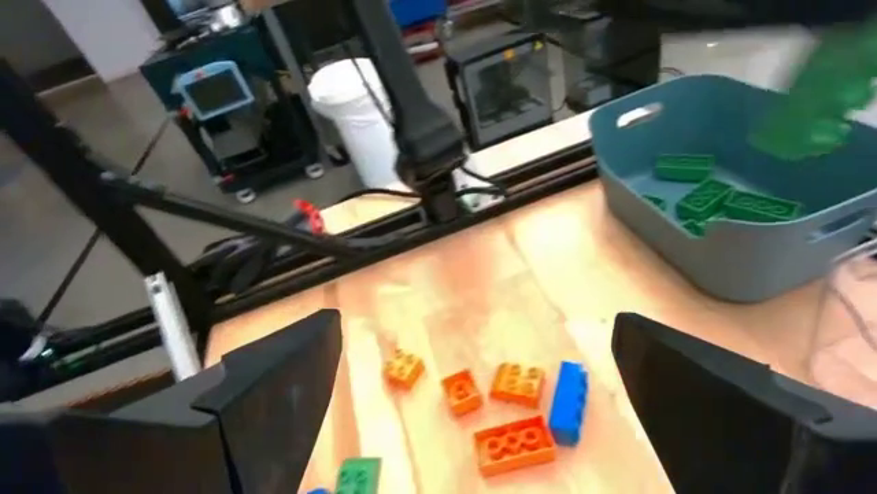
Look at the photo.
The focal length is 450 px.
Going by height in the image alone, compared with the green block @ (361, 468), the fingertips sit higher.
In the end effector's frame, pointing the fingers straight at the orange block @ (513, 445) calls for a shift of 4.9 centimetres to the right and 22.8 centimetres down.
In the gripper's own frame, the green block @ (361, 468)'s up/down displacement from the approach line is 26.1 centimetres down.
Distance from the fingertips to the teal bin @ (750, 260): 38.1 centimetres.
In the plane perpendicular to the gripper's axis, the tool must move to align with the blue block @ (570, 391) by 9.9 centimetres to the right and 19.1 centimetres down.
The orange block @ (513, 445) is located 30.5 centimetres from the end effector's fingertips.
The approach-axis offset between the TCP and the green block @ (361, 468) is 20.2 centimetres.
